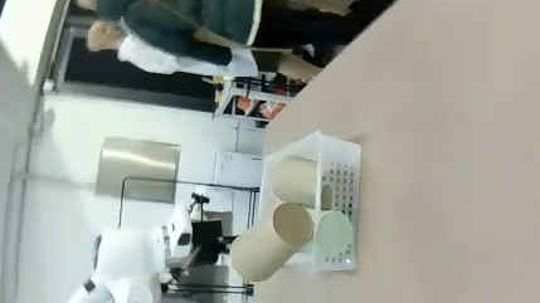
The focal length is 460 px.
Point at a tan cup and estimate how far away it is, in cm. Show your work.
Location: (267, 245)
Opposite edges: (256, 224), (287, 258)
Size in pixels = sqrt((287 - 256)**2 + (258 - 224)**2) = 46 px
Physical size ~ 6.6 cm
Distance from the camera = focal length * physical size / size in pixels = 460 * 6.6 / 46 = 66.0 cm
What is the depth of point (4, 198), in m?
3.561
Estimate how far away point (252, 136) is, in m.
4.621
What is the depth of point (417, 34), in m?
0.540
